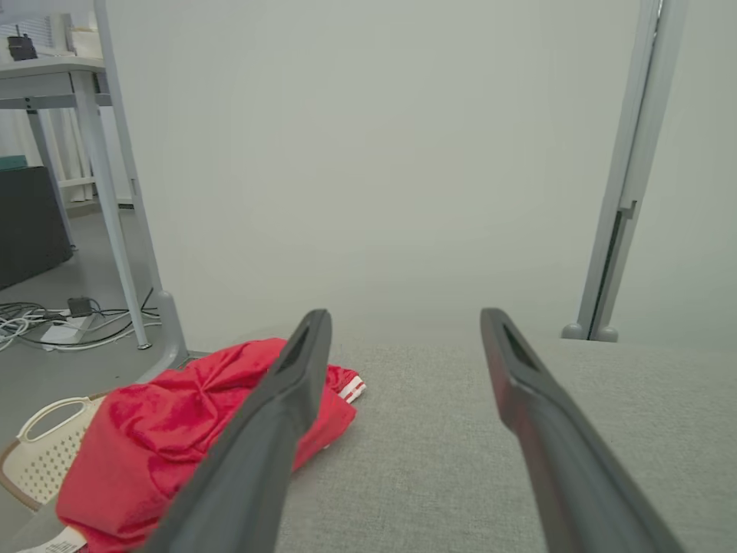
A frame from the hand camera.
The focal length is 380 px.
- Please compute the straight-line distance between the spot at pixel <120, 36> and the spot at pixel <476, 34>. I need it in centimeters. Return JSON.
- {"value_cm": 67.5}
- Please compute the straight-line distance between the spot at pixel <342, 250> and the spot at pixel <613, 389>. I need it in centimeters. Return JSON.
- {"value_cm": 59.2}
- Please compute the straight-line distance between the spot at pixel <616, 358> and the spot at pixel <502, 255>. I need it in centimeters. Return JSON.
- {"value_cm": 36.9}
